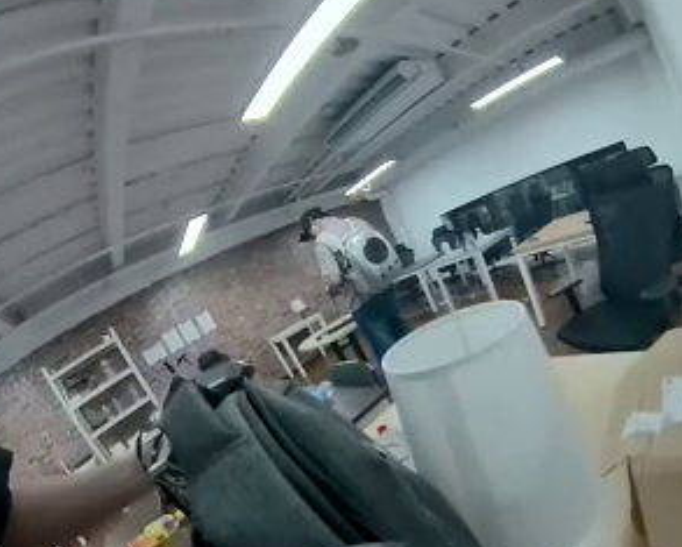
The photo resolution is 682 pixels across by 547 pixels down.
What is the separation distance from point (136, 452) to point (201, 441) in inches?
9.40

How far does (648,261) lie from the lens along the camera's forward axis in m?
1.42

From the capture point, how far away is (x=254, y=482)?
8.22 inches

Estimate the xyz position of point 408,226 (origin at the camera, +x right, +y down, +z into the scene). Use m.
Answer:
(1.234, -0.893, 6.647)

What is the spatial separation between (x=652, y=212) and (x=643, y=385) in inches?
62.08

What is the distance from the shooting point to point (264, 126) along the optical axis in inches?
151.01

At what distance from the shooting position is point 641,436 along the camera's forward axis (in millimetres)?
299

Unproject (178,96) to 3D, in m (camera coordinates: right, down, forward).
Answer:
(-1.286, -1.417, 2.743)

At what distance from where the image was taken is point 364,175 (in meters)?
6.57

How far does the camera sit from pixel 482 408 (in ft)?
0.66

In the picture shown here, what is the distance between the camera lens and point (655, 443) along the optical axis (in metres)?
0.28

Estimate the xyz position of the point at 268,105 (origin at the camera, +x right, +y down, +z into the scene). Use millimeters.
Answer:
(-524, -1191, 2548)

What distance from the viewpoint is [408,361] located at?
28.8 centimetres

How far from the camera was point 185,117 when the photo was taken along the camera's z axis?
119.77 inches

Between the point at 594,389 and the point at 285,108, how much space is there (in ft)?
11.91

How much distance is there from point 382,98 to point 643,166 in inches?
123.67
